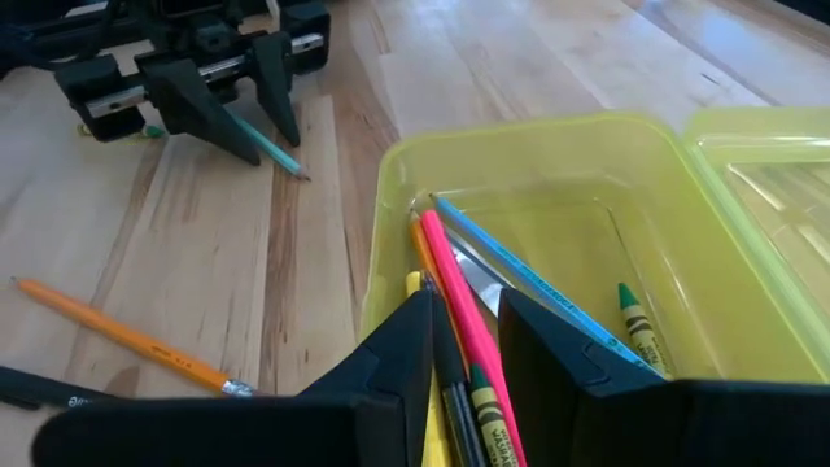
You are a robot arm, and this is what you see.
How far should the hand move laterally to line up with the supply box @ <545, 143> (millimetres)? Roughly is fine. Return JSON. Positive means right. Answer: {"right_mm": 53}
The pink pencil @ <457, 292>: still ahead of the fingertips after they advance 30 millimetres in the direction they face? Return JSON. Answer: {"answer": true}
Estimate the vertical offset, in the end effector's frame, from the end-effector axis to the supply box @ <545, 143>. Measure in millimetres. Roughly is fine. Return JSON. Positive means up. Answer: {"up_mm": 24}
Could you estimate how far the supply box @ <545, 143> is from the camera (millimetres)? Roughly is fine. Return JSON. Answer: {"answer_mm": 219}
